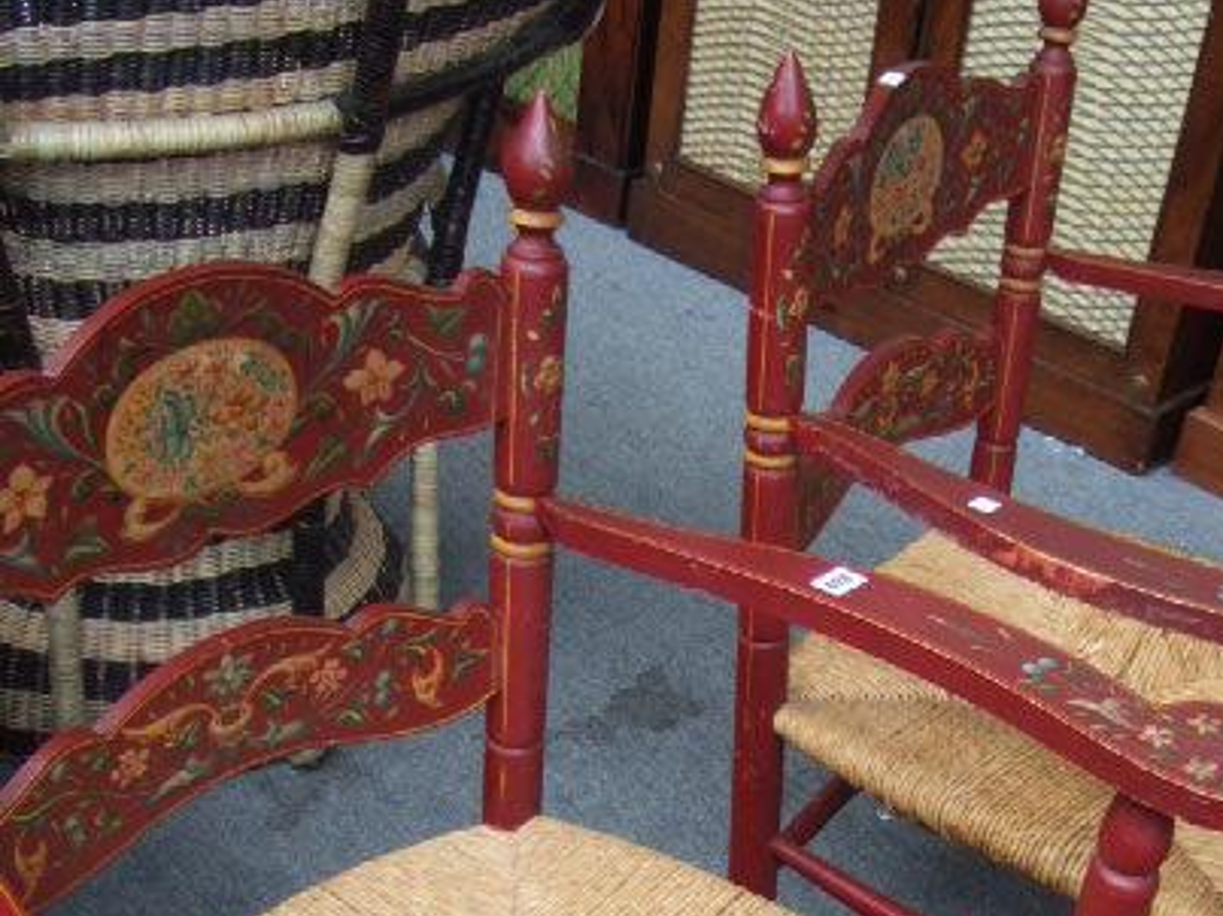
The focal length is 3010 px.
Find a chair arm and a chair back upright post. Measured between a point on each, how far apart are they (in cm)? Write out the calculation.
Chair arm: at (984, 671), depth: about 201.6 cm
Chair back upright post: at (772, 462), depth: about 238.9 cm
Difference in the image plane: about 22.7 cm
Depth difference = 238.9 - 201.6 = 37.3 cm
Total distance = sqrt(difference in the image plane^2 + depth difference^2) = sqrt(22.7^2 + 37.3^2) = 43.7 cm
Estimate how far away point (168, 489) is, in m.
1.962
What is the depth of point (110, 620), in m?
2.908
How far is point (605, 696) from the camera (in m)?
3.321
